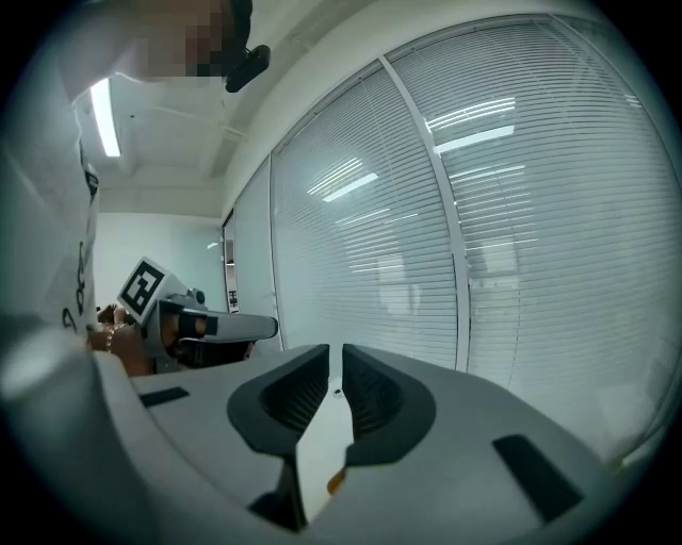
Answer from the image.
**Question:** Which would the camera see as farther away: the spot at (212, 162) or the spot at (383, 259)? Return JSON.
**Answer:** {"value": "spot at (212, 162)"}

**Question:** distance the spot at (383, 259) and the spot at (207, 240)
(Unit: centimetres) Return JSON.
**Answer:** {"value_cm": 313.8}

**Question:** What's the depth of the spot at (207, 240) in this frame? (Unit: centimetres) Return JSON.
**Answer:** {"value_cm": 235.5}

